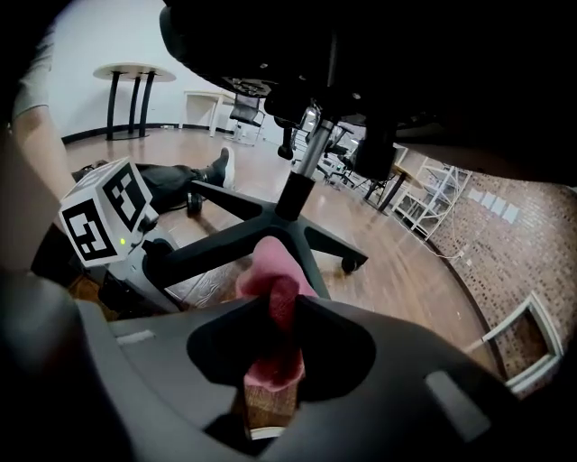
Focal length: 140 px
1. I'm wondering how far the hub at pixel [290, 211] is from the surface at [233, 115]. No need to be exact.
Somewhere around 265 centimetres.
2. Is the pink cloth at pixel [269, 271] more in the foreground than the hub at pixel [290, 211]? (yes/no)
Yes.
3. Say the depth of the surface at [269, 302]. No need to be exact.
The surface at [269, 302] sits about 9 centimetres away.
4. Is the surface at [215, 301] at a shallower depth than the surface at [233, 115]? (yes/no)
Yes.
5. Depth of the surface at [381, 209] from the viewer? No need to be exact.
Estimated at 208 centimetres.
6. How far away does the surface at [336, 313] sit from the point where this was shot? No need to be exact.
6 centimetres or so.
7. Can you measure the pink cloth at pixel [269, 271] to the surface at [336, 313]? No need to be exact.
Best guess: 6 centimetres.
